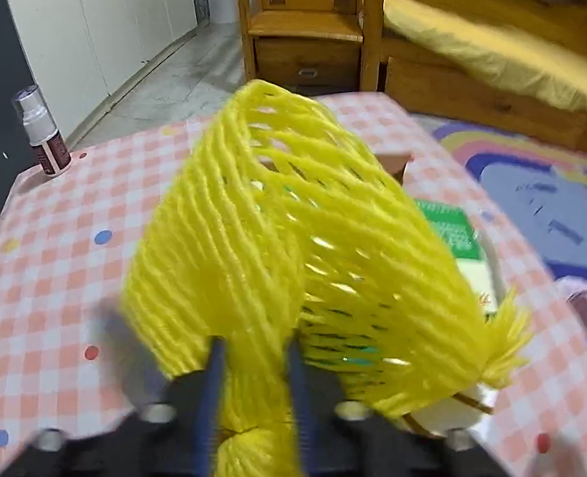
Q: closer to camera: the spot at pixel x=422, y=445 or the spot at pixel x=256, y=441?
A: the spot at pixel x=422, y=445
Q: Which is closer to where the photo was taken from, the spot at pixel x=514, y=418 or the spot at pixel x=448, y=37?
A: the spot at pixel x=514, y=418
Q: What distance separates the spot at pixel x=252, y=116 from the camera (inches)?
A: roughly 5.2 inches
